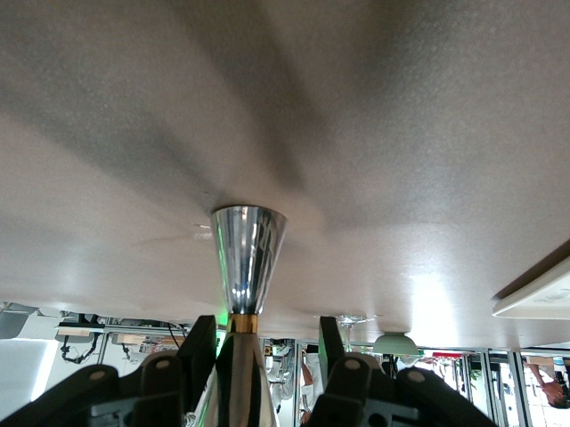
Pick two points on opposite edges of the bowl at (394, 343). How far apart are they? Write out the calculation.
Real size ≈ 11.6 cm
Opposite edges: (373, 346), (414, 343)
Apparent size = √((414 − 373)² + (346 − 343)²) = 41 px
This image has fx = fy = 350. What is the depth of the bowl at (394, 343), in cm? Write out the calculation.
Distance from the camera = focal length × real size ÷ apparent size = 350 × 11.6 ÷ 41 = 99.0 cm
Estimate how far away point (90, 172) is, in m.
0.140
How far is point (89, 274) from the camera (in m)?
0.358
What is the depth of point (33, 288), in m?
0.484
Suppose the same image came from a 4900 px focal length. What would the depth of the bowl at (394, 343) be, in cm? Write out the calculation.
Distance from the camera = focal length × real size ÷ apparent size = 4900 × 11.6 ÷ 41 = 1386.3 cm
